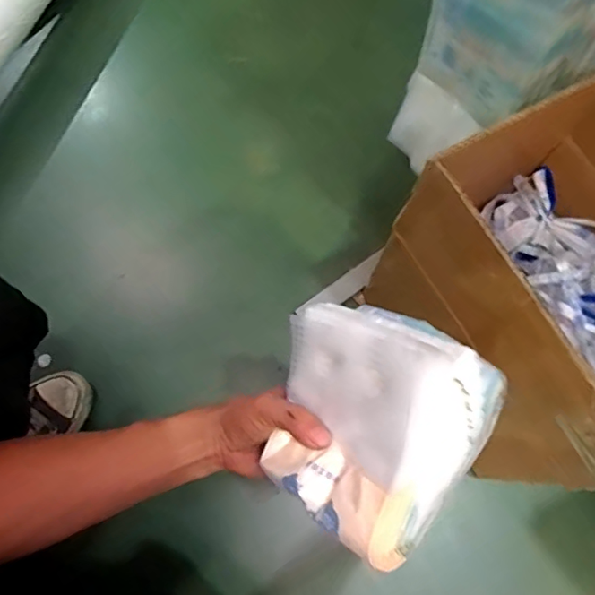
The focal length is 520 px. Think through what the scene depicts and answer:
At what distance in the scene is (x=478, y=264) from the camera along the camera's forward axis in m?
0.491

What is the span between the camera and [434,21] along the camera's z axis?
537 millimetres

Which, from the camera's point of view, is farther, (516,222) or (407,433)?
(516,222)

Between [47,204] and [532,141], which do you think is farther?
[47,204]

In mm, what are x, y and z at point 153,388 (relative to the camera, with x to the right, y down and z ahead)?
(-225, 142, 814)

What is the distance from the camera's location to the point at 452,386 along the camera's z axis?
0.349m

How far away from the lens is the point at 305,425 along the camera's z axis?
1.331 ft

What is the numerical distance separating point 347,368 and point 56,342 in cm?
59.2

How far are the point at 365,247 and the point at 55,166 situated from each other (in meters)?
0.562

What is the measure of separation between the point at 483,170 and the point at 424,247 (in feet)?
0.391

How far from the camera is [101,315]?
2.738 feet

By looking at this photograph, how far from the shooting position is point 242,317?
2.775 feet

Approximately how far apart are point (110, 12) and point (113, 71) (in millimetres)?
161

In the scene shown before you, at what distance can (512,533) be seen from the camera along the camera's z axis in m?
0.777

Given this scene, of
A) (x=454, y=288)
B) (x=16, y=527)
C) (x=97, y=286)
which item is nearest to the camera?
(x=16, y=527)

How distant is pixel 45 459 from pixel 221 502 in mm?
395

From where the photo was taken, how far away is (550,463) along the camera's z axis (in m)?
0.540

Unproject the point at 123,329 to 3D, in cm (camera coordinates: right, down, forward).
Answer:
(-28.0, 5.1, 83.5)

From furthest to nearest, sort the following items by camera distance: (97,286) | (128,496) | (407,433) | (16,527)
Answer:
1. (97,286)
2. (128,496)
3. (16,527)
4. (407,433)

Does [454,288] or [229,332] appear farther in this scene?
[229,332]

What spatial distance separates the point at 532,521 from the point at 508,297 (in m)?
0.473

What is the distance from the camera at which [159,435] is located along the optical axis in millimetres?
444

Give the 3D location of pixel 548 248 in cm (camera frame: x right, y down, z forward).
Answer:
(32.1, -6.2, 66.5)
